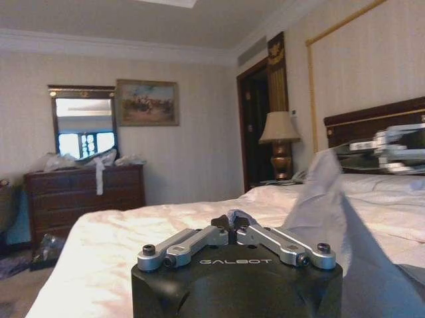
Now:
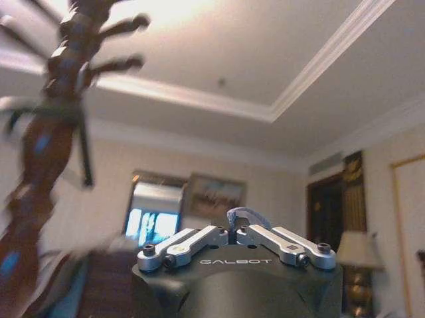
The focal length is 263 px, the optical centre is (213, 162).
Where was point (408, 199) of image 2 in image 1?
[320, 73]
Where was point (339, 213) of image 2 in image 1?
[267, 99]
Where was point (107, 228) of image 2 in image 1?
[37, 151]
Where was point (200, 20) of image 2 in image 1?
out of view
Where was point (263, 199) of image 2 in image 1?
[197, 96]
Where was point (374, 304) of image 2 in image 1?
[293, 168]
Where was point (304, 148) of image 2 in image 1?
[230, 36]
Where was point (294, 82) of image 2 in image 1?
out of view
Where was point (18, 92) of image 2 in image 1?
out of view
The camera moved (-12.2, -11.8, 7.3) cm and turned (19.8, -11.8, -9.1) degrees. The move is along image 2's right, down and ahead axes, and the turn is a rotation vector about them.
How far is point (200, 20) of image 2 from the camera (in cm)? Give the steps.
Same point in image 1: out of view, so can't triangulate
Depth ≈ 195.1 cm
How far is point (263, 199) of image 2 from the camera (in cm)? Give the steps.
Same point in image 1: (197, 96)
Lens distortion: small
Corrected for the turn = (197, 96) rotated by (-19.8, 11.8, 9.1) degrees = (255, 191)
Parallax in x = 255 - 263 = -8 px, too small to triangulate
Depth ≈ 382.1 cm
